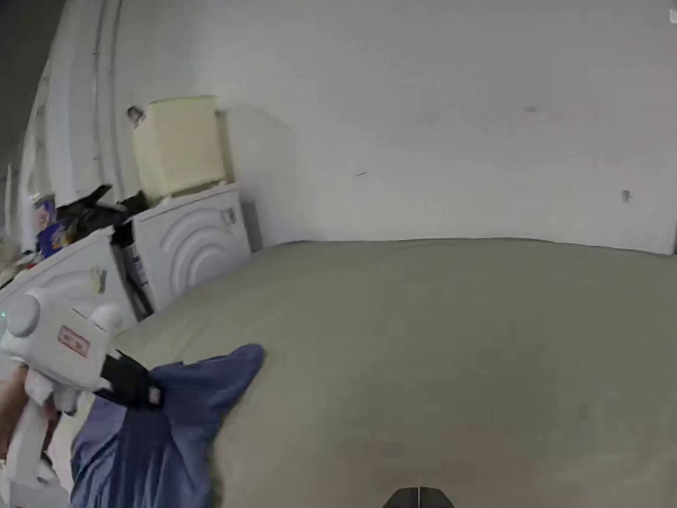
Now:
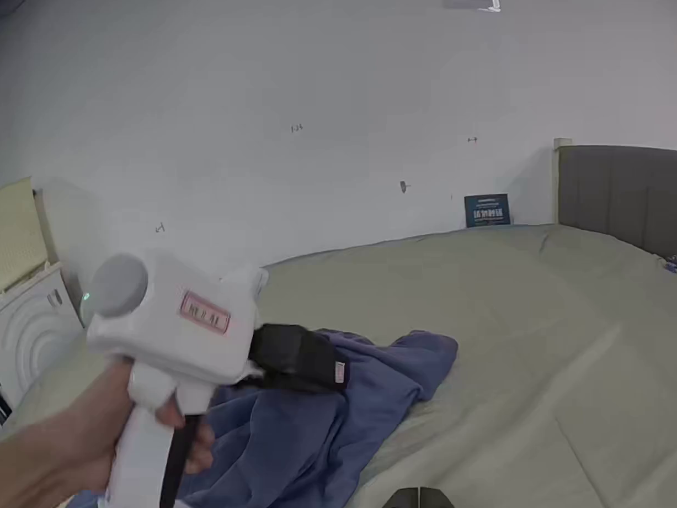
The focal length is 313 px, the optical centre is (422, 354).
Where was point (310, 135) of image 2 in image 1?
[537, 121]
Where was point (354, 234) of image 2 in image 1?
[565, 232]
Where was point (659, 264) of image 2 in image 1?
out of view
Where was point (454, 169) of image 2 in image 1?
[670, 192]
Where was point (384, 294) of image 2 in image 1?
[627, 305]
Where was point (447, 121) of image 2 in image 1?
[670, 141]
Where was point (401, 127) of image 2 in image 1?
[627, 137]
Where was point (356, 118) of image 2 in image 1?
[585, 116]
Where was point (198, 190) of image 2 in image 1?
[410, 148]
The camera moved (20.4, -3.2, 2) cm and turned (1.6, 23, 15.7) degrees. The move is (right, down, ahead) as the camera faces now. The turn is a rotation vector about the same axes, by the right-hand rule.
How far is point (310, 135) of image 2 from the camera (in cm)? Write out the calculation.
Same point in image 1: (537, 121)
Lens distortion: too large to triangulate
Depth by eye ≈ 86.3 cm
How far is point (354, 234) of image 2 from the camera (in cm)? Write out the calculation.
Same point in image 1: (565, 232)
Lens distortion: too large to triangulate
Depth by eye ≈ 107.9 cm
